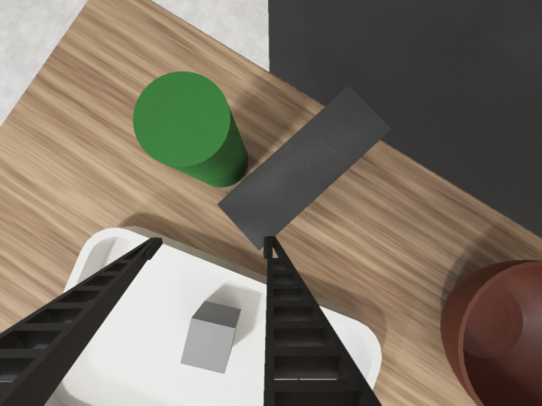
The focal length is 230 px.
Between the cylinder at 190,128 and the bowl at 497,333, which is at greater depth? Answer in JSON.
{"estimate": "bowl"}

What's the z-distance of the block at 304,167 from the camera? (Unit: metres) Answer in JSON.
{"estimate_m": 0.152}

Camera-to-tray at 160,324 range? (Unit: metres) Answer in JSON.
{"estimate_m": 0.184}

Is the cube at 211,337 in excess of 0.3 m from the lens? Answer in JSON.
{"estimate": false}

Now determine: the point at 32,123 or the point at 231,277, which is farther from the camera? Answer in JSON.
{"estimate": "point at 32,123"}

Tell me the distance between the cylinder at 190,128 and the block at 304,167. (Unit: metres) Answer in JSON.
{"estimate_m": 0.076}

